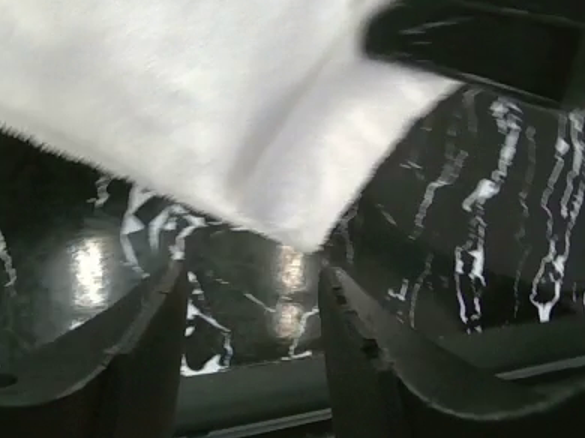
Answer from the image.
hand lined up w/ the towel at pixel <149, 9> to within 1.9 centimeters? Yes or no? no
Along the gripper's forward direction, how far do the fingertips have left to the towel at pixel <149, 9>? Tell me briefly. To be level with the towel at pixel <149, 9>, the gripper must still advance 9.5 centimeters.
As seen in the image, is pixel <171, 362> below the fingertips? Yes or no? Yes.
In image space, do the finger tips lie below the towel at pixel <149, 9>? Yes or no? Yes.
